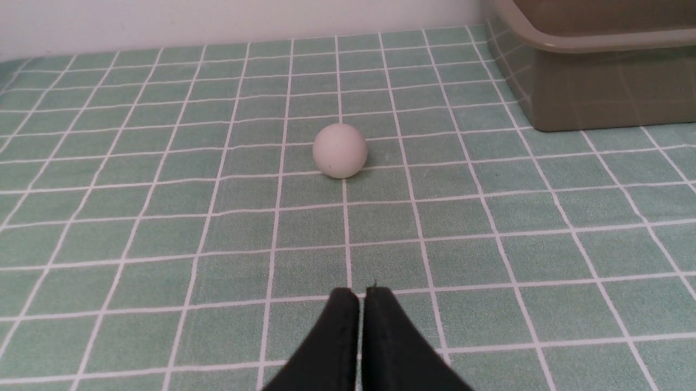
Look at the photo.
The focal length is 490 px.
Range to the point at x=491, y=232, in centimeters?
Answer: Roughly 32cm.
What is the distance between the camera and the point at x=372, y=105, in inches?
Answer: Roughly 18in.
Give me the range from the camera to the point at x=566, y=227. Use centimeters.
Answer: Roughly 33cm.
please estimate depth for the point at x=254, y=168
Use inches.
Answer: It's 15in away.
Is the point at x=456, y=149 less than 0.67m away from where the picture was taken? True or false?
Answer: True
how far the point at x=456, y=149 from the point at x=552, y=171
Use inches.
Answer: roughly 3in
